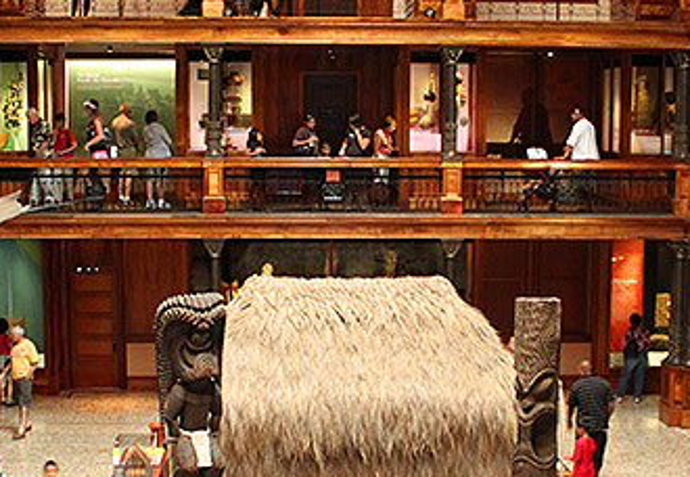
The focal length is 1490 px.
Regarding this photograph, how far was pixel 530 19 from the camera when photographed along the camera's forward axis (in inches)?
970

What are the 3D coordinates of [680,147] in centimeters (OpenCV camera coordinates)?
(514, -139, 2303)

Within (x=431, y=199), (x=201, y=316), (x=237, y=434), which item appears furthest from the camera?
(x=431, y=199)

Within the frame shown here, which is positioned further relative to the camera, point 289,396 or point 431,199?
point 431,199

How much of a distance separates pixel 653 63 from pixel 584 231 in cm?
429

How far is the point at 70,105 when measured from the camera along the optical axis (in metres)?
25.3

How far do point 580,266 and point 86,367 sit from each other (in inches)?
339

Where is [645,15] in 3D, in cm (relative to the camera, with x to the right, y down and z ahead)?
(467, -346, 2352)

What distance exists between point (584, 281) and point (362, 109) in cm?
483

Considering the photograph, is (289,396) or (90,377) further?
(90,377)

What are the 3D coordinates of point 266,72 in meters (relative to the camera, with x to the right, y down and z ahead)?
(-1.33, -2.82, 25.61)

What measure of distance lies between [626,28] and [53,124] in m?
9.54

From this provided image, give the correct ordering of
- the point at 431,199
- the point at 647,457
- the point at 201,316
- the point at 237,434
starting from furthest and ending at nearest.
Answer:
the point at 431,199
the point at 647,457
the point at 237,434
the point at 201,316

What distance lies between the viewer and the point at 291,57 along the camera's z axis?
25594 mm

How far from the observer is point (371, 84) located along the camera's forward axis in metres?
25.9

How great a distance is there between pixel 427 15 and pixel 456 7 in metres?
0.53

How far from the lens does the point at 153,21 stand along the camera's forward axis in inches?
869

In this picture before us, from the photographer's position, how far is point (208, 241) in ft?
74.8

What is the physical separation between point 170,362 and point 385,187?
36.8ft

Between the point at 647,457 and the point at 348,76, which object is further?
the point at 348,76

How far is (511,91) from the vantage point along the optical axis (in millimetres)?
26108

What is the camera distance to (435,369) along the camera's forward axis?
51.9 ft

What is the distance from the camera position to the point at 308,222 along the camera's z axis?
22.5 meters
